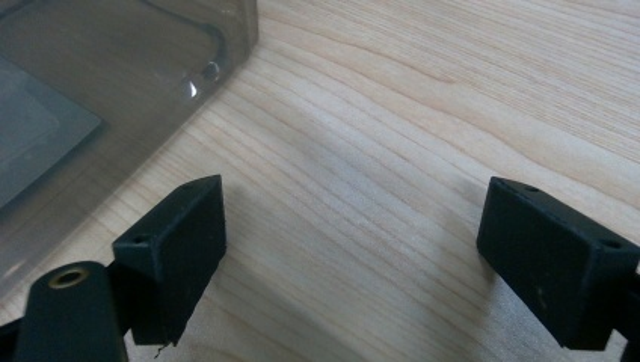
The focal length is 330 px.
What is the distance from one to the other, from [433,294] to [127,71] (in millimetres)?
144

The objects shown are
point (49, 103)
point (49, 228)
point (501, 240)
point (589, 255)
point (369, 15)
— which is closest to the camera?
point (589, 255)

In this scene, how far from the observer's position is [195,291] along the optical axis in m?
0.074

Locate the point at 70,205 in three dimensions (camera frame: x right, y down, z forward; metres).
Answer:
(-0.083, 0.008, 0.108)

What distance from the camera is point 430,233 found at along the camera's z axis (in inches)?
4.08

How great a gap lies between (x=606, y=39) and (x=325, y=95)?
0.128 meters

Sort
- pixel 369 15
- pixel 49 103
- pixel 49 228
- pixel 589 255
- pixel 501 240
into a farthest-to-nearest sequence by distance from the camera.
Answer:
pixel 369 15
pixel 49 103
pixel 49 228
pixel 501 240
pixel 589 255

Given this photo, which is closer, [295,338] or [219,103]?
[295,338]

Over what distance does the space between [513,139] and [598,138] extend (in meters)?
0.031

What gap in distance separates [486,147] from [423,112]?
2.6 centimetres

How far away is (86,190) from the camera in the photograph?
0.111 m

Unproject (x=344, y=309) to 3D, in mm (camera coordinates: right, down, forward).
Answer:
(7, 37, 93)

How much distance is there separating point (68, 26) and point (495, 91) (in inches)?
7.51

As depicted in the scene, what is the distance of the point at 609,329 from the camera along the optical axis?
6.1cm

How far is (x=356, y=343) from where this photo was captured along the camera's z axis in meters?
0.089

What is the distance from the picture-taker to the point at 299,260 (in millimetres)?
100

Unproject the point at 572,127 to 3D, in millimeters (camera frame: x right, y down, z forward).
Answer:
(95, -20, 122)

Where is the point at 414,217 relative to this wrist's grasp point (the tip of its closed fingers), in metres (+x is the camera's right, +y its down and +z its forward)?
(0.022, 0.005, -0.006)

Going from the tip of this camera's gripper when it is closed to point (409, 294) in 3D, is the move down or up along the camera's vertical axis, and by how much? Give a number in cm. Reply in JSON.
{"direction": "down", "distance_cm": 2.7}

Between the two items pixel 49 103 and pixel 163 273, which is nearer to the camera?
pixel 163 273

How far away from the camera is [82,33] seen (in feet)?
0.484

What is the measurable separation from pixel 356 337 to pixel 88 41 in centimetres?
16.5

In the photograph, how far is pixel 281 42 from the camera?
14.5 cm

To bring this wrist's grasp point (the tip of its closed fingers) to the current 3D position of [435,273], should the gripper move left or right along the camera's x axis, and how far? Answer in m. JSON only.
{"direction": "right", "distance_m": 0.026}

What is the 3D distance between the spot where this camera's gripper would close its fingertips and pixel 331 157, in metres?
0.016

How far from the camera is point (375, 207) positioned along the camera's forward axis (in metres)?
0.108
